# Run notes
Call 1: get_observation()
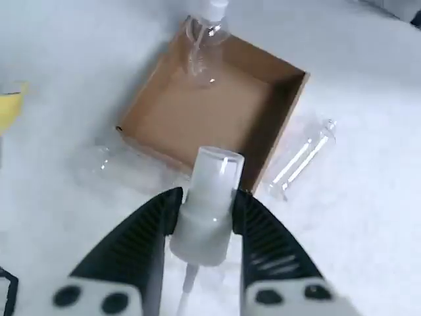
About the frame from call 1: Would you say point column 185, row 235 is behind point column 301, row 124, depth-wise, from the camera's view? Nope
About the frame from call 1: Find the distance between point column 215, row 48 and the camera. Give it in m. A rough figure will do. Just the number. 0.29
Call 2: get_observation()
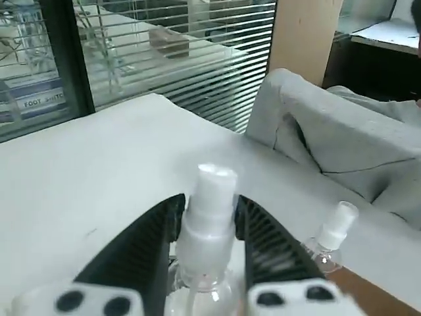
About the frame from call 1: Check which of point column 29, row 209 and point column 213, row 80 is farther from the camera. point column 213, row 80
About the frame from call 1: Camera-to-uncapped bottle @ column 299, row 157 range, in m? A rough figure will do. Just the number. 0.35
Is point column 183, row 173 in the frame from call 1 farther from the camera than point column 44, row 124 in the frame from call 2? Nope
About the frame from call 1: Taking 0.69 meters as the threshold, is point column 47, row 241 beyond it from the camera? Nope
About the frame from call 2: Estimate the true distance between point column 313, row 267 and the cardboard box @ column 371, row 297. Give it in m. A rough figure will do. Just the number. 0.28
